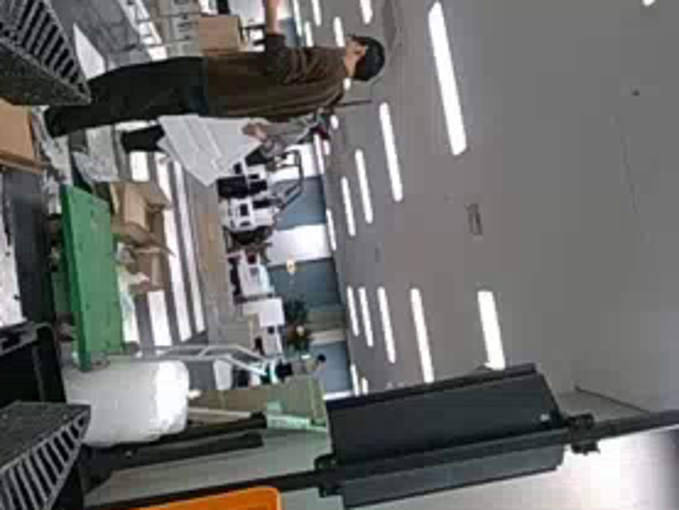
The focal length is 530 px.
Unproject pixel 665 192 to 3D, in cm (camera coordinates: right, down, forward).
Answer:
(134.3, -26.1, 234.8)

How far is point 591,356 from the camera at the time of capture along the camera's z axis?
3108 mm

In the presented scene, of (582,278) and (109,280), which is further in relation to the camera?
(582,278)

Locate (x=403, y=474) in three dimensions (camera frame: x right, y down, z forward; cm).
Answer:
(18.2, 64.8, 159.9)

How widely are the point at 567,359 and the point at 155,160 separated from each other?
12.869ft

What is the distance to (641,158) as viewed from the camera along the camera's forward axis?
2455mm

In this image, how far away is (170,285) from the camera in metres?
4.80

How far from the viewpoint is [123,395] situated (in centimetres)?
219.3

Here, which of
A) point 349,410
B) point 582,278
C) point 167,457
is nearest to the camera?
point 349,410

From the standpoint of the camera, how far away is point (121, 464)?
226.1cm

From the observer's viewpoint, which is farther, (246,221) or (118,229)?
(246,221)

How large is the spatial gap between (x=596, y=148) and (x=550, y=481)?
5.230 feet

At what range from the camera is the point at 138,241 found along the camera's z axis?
3599 millimetres

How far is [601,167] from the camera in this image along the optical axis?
8.988 ft

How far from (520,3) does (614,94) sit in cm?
104.1

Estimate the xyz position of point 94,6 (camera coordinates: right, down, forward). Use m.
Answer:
(-1.828, -1.856, 3.759)

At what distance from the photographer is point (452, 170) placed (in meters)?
4.85

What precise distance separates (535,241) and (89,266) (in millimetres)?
2680

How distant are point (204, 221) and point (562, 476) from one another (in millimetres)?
5746

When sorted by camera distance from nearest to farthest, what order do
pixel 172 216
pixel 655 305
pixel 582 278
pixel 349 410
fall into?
1. pixel 349 410
2. pixel 655 305
3. pixel 582 278
4. pixel 172 216

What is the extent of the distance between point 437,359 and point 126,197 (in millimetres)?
4120

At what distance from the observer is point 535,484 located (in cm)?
241.5
